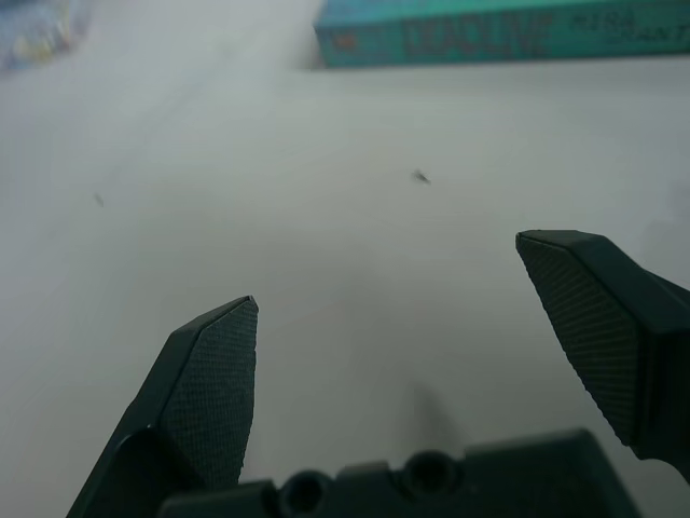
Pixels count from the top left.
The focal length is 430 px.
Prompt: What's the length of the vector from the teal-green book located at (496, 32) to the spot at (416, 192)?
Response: 10.6 cm

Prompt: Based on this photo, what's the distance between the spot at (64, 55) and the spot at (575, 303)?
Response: 42.8 cm

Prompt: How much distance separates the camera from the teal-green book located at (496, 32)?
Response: 22.2 cm

